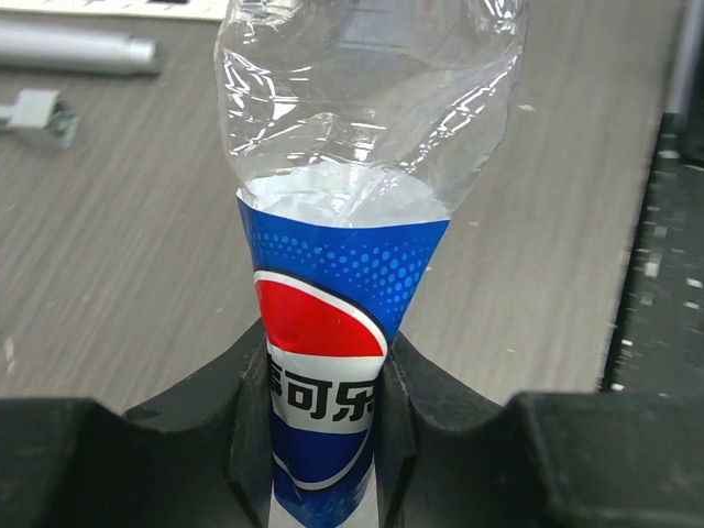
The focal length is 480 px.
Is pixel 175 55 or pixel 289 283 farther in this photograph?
pixel 175 55

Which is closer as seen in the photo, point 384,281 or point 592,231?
point 384,281

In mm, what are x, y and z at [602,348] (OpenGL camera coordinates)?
(166, -56, -320)

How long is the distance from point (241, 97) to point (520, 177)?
0.30 m

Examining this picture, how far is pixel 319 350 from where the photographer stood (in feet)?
0.32

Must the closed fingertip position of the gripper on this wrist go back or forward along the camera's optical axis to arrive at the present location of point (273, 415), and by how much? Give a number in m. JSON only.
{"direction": "back", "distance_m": 0.039}

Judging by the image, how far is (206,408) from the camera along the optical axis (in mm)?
73

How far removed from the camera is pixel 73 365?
0.31m

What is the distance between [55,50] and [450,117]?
1.302 feet

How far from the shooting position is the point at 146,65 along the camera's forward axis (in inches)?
14.61

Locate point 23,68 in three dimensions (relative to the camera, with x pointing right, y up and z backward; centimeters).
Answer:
(-27.7, 16.5, -38.5)

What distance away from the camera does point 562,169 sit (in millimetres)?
362

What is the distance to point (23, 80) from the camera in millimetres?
382

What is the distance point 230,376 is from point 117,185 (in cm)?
31.7

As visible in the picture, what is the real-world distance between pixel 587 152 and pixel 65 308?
0.40 metres

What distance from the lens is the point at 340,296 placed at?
9.4 centimetres

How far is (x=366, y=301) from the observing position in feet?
0.32

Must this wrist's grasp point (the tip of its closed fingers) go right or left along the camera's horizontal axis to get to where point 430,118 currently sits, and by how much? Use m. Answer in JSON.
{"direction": "right", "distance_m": 0.025}

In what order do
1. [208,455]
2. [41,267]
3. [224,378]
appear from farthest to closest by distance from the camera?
[41,267] > [224,378] > [208,455]

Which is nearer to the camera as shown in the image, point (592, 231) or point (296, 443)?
point (296, 443)

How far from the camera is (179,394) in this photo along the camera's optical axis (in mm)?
81

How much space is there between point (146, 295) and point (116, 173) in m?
0.10

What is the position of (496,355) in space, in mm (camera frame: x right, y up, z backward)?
(95, -61, -317)

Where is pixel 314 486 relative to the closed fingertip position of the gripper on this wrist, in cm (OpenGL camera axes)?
(0.1, -3.3, 3.9)

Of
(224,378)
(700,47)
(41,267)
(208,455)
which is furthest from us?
(700,47)

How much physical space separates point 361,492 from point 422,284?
0.728 ft

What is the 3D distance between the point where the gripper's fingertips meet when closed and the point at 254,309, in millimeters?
186
